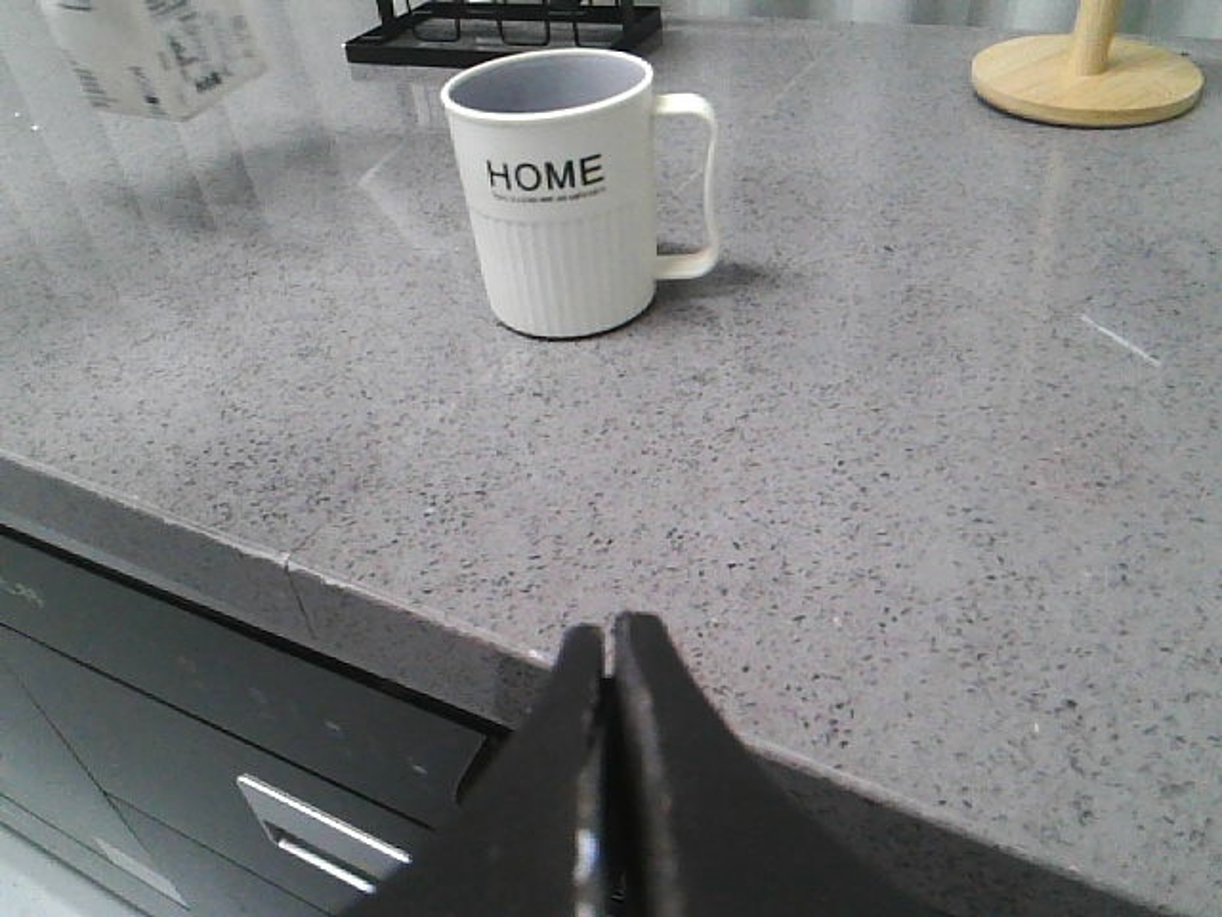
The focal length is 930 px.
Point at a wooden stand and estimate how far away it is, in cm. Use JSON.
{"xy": [1089, 77], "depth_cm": 53.3}
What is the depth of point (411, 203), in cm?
52.5
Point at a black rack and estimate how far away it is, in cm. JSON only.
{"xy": [443, 33], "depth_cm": 76.9}
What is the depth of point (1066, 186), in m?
0.453
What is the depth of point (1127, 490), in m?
0.285
